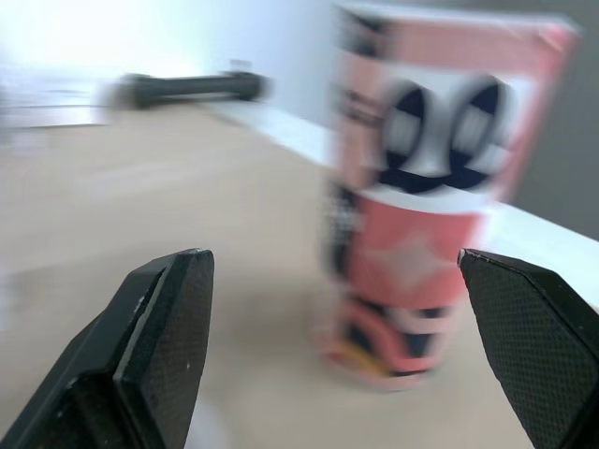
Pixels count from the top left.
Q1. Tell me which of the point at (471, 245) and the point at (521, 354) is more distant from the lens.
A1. The point at (471, 245)

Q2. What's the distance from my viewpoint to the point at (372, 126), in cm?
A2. 10.9 cm

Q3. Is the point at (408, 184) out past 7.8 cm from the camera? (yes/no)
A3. Yes

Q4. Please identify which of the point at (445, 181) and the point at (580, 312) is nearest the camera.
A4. The point at (580, 312)

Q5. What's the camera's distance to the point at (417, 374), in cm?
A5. 14.0 cm

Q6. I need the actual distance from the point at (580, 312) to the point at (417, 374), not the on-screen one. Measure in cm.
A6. 8.6 cm

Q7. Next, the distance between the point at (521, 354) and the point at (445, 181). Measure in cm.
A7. 5.4 cm

